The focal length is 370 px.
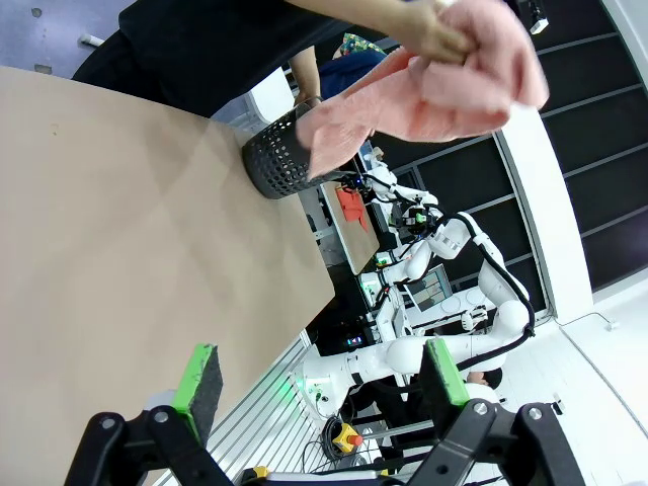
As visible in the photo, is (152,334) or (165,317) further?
(165,317)

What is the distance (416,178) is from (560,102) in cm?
226.2

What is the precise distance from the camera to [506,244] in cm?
464.8

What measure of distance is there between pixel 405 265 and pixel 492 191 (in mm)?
3111

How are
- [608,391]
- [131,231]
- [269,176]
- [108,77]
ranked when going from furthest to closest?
[608,391]
[269,176]
[108,77]
[131,231]

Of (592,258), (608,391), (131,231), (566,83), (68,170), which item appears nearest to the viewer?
(68,170)

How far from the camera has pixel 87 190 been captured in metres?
0.44

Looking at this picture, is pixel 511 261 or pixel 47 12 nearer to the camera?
pixel 47 12

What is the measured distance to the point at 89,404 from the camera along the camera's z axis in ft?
1.11

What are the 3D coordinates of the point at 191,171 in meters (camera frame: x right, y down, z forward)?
(-0.269, -0.159, 0.709)

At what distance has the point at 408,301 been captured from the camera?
335.8cm

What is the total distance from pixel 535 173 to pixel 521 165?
0.21 meters

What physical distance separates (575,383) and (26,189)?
4.14 m

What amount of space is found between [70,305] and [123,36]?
0.60 m

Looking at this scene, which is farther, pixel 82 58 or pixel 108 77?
pixel 82 58

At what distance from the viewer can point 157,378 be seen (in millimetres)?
455

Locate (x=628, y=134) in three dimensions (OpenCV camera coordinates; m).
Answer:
(4.120, -1.554, 3.553)

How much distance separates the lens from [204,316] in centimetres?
60.0

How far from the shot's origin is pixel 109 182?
1.592 feet

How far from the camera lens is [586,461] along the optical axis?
1.92 m

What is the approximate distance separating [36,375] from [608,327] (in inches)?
193.41

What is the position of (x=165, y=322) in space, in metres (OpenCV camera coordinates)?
(-0.237, 0.110, 0.511)

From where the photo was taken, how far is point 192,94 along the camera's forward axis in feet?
2.42
